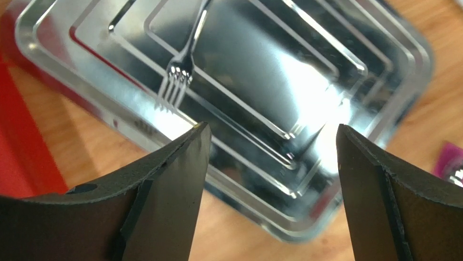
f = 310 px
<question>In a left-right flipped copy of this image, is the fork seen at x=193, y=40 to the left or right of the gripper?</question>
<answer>Right</answer>
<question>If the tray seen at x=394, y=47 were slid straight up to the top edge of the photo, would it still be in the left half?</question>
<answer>No</answer>
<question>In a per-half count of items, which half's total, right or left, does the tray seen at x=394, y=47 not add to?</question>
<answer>Left</answer>
